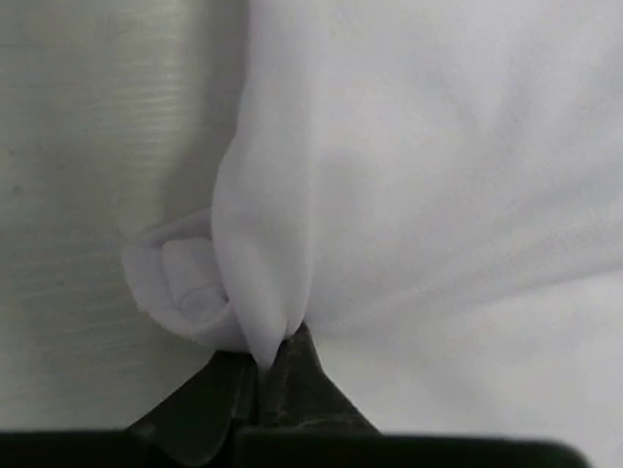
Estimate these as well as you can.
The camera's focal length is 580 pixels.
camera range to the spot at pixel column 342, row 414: 85 millimetres
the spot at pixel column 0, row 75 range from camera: 103 millimetres
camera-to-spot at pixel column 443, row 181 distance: 148 millimetres
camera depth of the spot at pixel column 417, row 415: 185 millimetres
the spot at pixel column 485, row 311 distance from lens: 177 millimetres
